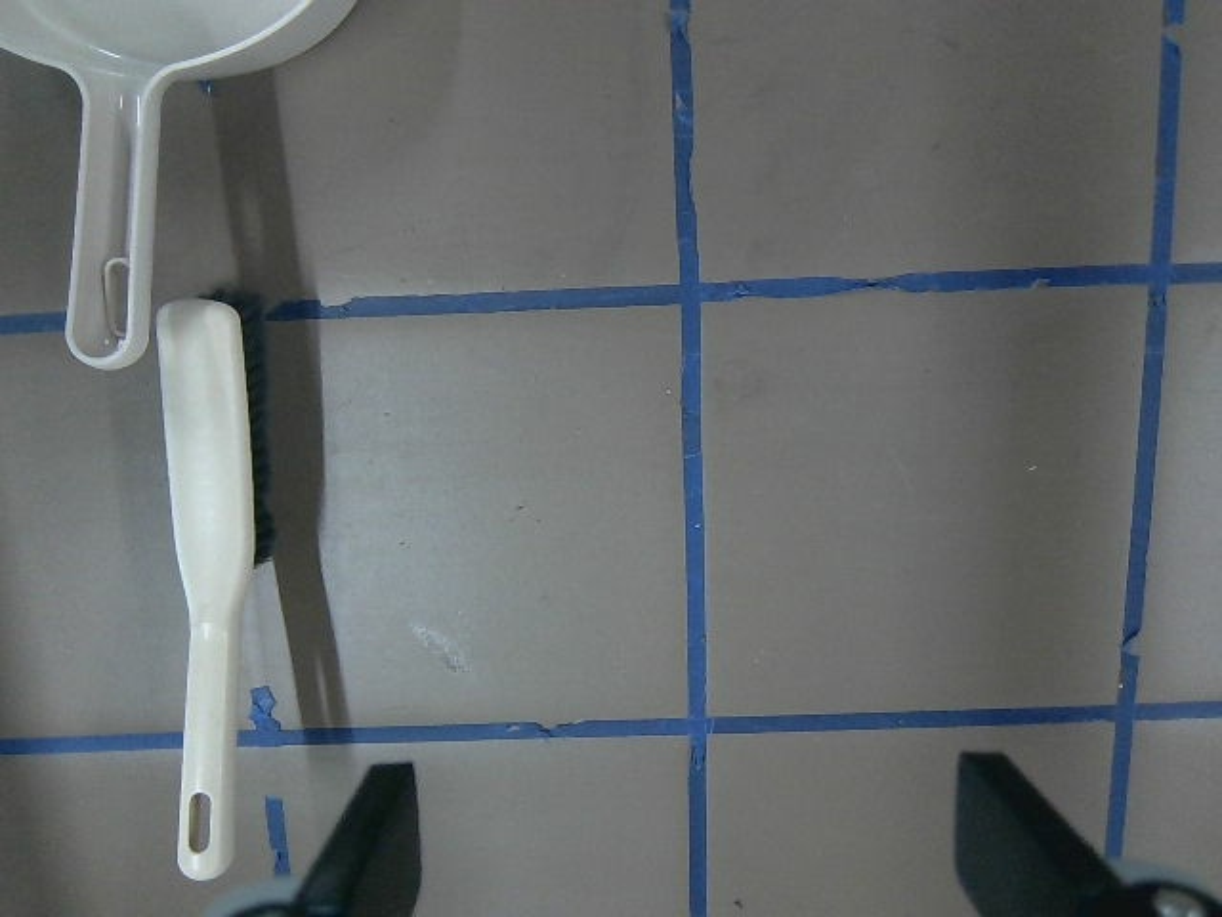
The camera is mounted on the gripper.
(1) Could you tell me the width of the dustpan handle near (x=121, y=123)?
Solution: About 3.1cm across.
